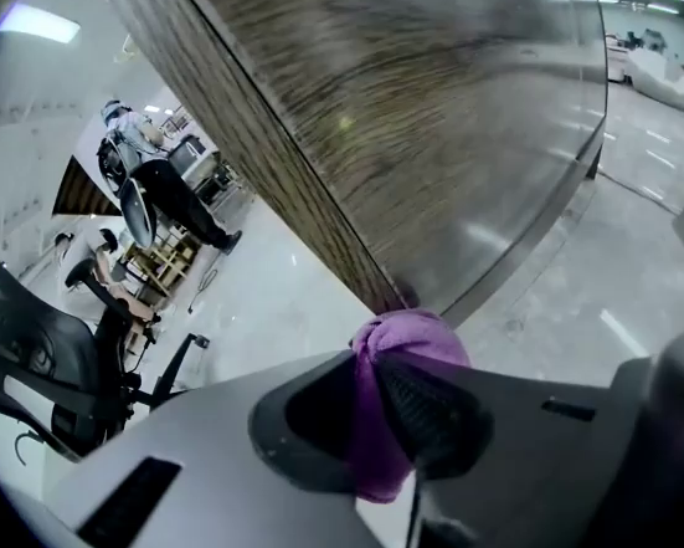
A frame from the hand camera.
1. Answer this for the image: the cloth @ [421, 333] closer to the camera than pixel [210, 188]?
yes
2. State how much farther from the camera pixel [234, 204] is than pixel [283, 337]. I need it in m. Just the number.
1.566
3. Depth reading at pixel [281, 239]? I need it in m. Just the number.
0.976
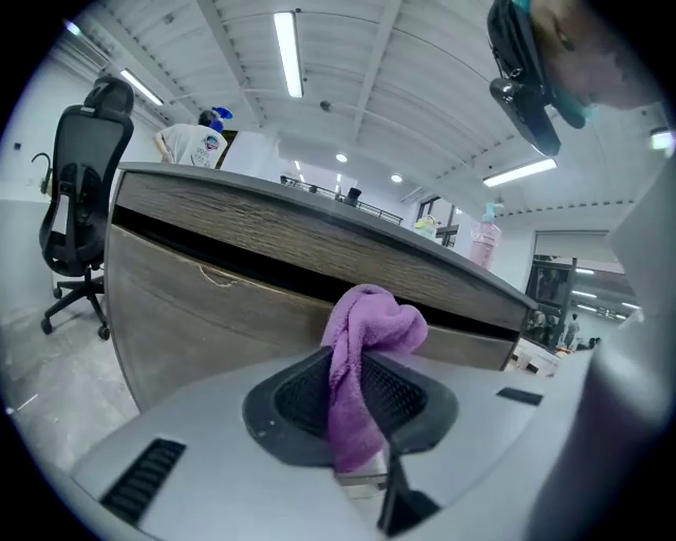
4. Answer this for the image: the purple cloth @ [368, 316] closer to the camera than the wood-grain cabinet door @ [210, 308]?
yes
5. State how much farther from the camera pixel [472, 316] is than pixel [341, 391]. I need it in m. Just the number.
0.086
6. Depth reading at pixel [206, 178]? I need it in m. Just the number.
0.119
